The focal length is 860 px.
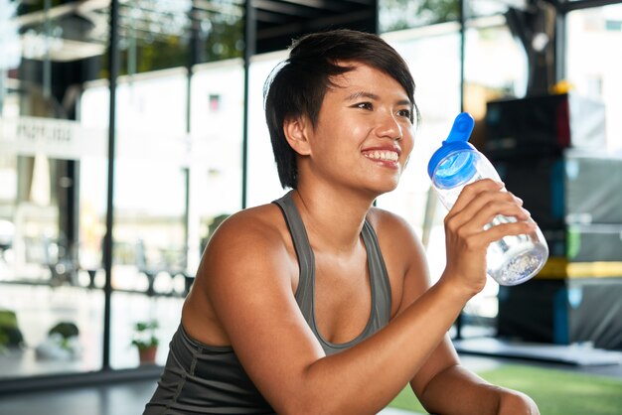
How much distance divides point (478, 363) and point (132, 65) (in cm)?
312

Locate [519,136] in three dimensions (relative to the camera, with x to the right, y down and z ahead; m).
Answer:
(1.64, -0.56, 6.81)

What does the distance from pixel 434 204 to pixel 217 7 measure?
2468 mm

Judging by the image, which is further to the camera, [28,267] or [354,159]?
[28,267]

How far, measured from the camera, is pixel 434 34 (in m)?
7.08

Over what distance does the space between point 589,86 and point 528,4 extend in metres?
0.89

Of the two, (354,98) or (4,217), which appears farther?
(4,217)

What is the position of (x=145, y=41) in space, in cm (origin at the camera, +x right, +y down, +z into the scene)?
(-101, -102, 528)

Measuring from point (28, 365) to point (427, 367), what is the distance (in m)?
3.72

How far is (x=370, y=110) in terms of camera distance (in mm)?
1447

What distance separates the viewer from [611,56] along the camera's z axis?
23.1 feet

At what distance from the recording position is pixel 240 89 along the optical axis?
5.69 metres

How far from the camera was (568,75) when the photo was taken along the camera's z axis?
735cm

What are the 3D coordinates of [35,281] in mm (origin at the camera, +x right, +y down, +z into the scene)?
(-1527, 410, 4789)

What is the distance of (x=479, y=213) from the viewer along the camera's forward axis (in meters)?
1.11

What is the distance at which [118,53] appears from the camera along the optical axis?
16.9ft

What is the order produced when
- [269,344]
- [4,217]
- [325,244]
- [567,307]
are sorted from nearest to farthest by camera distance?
[269,344] < [325,244] < [4,217] < [567,307]

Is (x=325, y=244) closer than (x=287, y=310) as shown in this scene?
No

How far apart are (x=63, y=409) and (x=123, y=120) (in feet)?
5.85

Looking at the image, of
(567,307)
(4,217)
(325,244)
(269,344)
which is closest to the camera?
(269,344)

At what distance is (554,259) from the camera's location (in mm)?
6574

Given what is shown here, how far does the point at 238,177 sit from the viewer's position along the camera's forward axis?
5.64 metres

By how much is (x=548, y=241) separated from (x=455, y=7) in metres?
2.10
